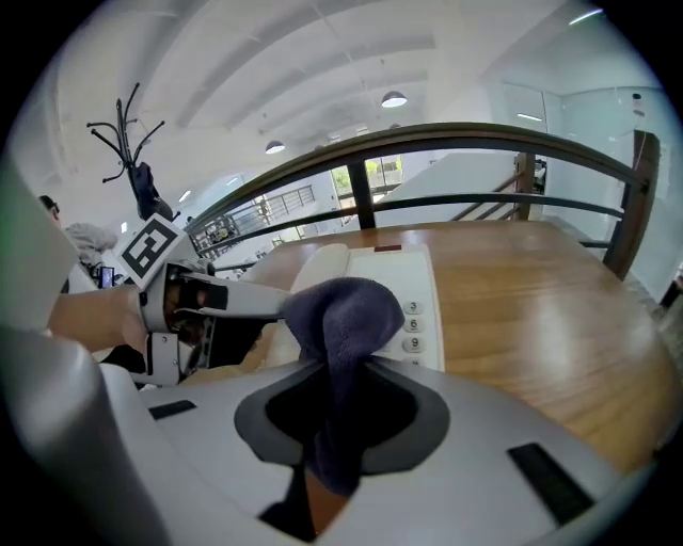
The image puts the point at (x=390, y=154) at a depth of 42 cm.
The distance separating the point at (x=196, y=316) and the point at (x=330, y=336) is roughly 17 cm.
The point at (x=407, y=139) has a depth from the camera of 37 cm.
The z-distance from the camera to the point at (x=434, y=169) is 154 cm.
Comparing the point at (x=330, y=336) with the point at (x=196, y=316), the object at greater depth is the point at (x=196, y=316).
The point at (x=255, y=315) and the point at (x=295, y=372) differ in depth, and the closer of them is the point at (x=295, y=372).
